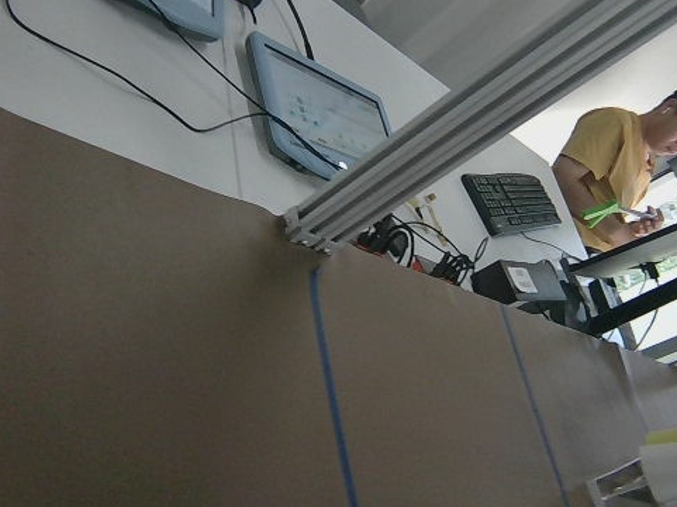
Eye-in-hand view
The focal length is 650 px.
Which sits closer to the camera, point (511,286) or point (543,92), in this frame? Point (543,92)
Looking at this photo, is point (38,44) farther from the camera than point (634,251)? No
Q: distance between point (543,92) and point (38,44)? 53.1 centimeters
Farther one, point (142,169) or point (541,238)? Point (541,238)
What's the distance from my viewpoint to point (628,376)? 123.2 centimeters
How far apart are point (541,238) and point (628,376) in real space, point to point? 42.5 centimeters
